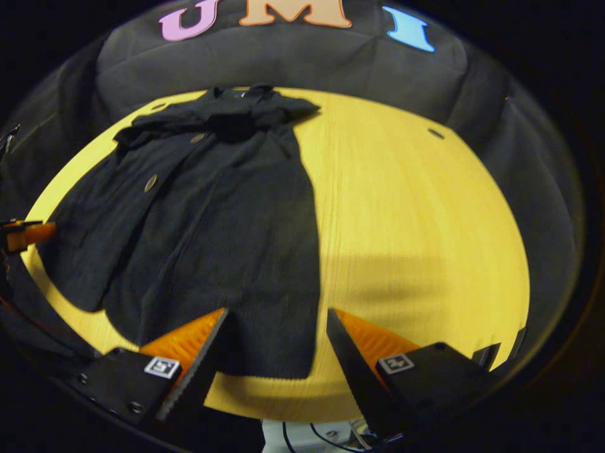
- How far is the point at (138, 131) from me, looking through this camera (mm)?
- about 284 millimeters
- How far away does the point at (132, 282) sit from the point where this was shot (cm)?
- about 14.8 centimeters
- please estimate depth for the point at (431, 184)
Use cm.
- about 31.1 centimeters
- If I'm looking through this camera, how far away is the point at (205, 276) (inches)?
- about 6.6 inches
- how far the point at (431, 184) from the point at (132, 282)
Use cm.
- about 45.4 centimeters
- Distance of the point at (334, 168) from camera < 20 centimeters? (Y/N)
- N
